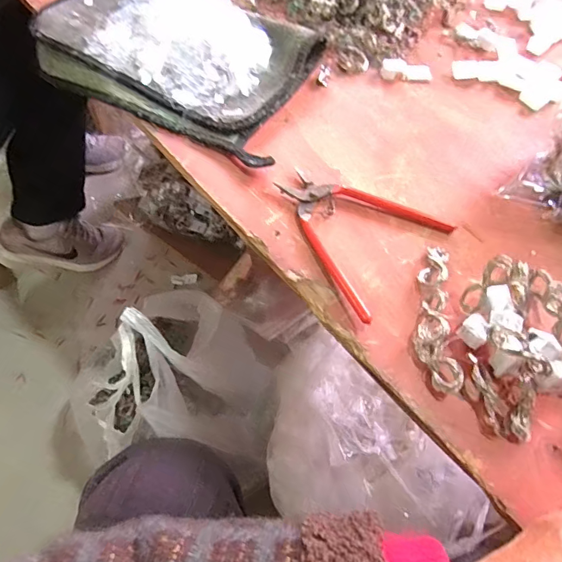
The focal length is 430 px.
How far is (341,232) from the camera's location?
1.186ft

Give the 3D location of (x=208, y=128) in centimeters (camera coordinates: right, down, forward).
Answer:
(-6.7, -14.1, 40.0)

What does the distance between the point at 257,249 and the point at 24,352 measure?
0.711 meters

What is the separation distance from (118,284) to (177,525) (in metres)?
0.752

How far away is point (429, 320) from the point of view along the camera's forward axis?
0.315m

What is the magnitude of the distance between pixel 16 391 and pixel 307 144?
29.19 inches

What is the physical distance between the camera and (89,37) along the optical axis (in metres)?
0.457

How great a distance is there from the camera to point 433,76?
1.599 feet

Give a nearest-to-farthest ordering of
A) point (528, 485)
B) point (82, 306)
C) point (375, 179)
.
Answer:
1. point (528, 485)
2. point (375, 179)
3. point (82, 306)

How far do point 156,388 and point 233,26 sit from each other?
1.444 ft

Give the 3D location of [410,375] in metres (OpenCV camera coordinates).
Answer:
(0.091, 0.067, 0.304)

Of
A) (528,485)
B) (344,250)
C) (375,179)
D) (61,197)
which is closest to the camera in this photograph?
(528,485)

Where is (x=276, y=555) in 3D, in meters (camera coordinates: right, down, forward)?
(-0.002, 0.146, 0.230)

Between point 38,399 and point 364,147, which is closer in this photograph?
point 364,147

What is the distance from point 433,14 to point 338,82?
193mm

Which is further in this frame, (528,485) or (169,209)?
(169,209)

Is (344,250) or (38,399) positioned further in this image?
(38,399)

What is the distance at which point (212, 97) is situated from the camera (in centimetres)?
42.0

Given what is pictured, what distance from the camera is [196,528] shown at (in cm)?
25.5

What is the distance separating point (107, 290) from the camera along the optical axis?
0.927 meters

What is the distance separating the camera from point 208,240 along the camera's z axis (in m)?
0.726

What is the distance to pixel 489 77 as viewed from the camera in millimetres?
489

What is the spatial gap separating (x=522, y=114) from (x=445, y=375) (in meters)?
0.326
